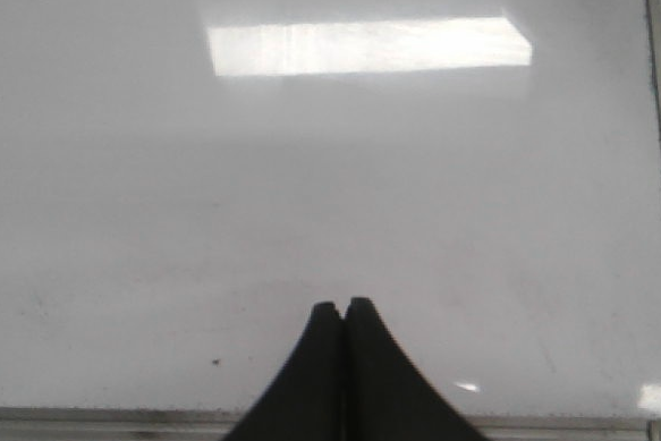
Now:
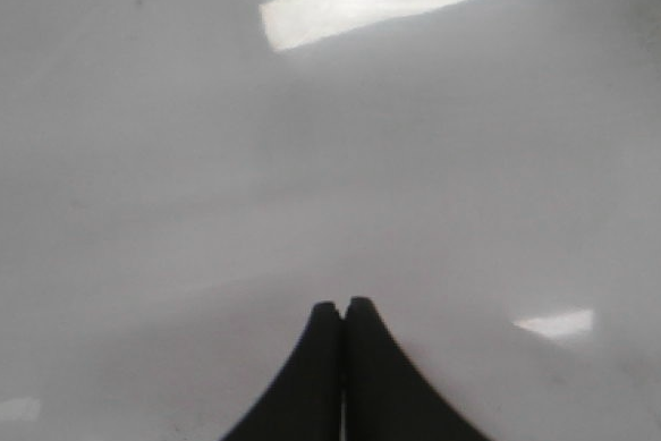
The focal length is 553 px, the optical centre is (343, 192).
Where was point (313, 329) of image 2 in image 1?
on the gripper
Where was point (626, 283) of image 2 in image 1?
[533, 231]
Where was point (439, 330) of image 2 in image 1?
[346, 250]
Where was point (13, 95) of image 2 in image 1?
out of view
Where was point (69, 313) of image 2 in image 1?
out of view
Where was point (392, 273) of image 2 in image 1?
[310, 185]
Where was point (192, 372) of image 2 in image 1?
[68, 256]
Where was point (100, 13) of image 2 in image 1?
out of view
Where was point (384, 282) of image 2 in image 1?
[300, 193]
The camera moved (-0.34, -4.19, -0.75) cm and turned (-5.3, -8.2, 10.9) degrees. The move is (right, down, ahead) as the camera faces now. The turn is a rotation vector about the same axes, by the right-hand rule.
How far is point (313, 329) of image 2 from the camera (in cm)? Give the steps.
Match in image 1: it moves with the camera, so can't triangulate
Depth by eye ≈ 9.9 cm
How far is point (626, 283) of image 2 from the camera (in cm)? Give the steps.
Match in image 1: (533, 231)
Lens distortion: small
With the camera's turn undone = (533, 231) rotated by (5.3, 8.2, -10.9) degrees = (626, 134)
Shift in y = 134 − 283 = -149 px
Pixels from centre = 134 − 192 = -58 px
Depth = (focal length × move down − pixels from centre × move ahead) / shift = (553 × (-4.19) − (-58) × (-0.75)) / (-149) = (-2317.07 − 43.5) / (-149) = -2360.57 / (-149) = 15.8 cm
